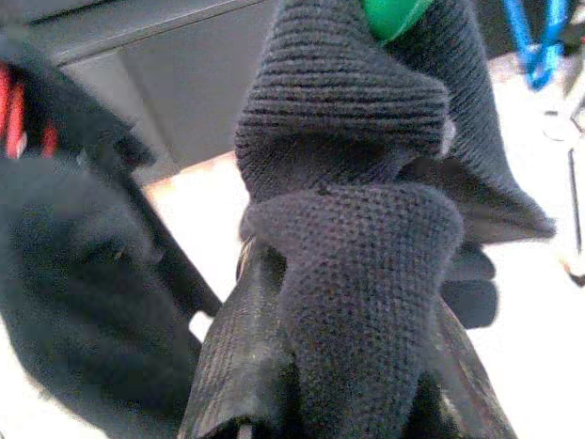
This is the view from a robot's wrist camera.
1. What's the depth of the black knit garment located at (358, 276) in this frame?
About 2.1 in
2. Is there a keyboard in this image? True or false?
False
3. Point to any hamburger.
Not in this picture
